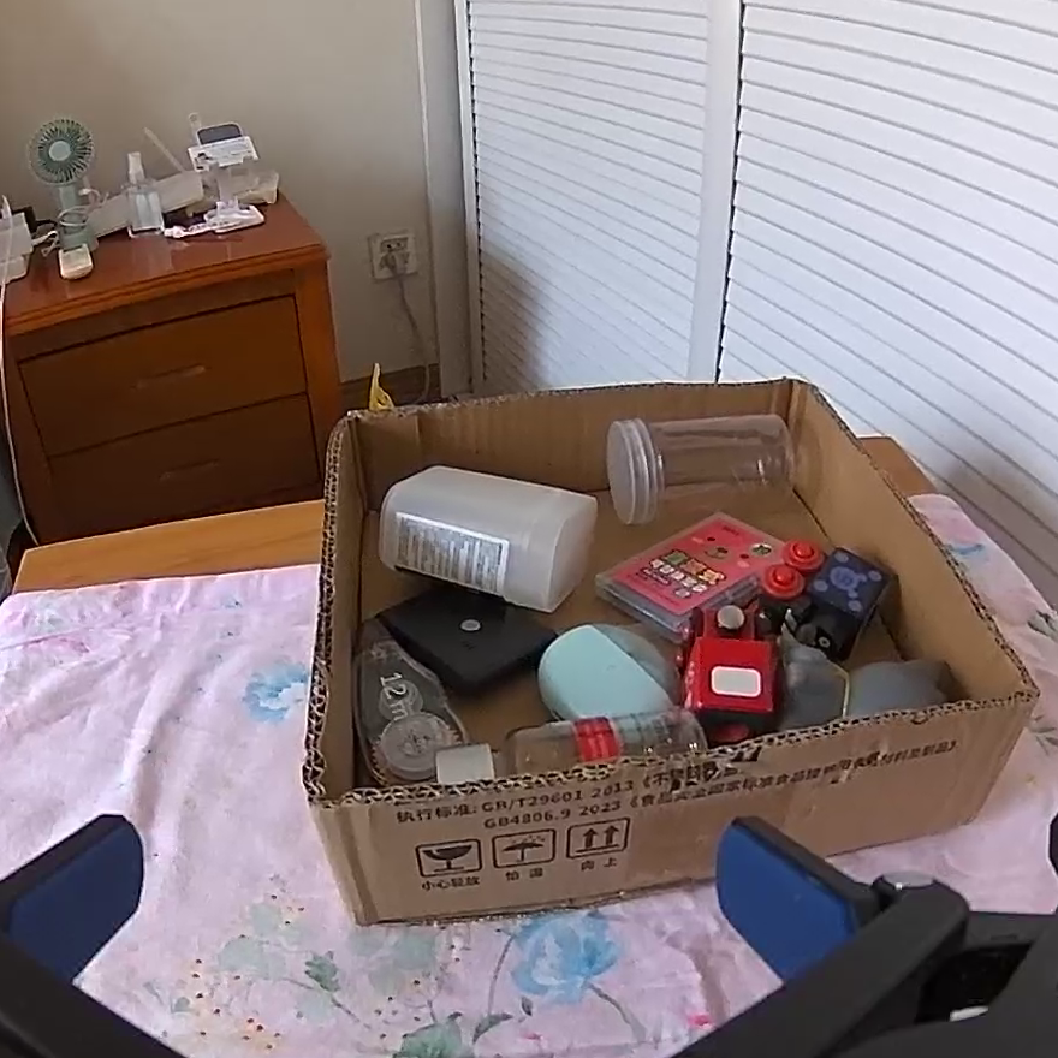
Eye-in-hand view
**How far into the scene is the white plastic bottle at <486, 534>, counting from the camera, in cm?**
37.7 cm.

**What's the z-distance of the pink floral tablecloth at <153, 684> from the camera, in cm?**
40.5 cm.

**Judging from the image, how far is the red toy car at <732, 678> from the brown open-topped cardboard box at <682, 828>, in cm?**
5.7 cm.

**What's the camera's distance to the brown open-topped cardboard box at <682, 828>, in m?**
0.277 m.

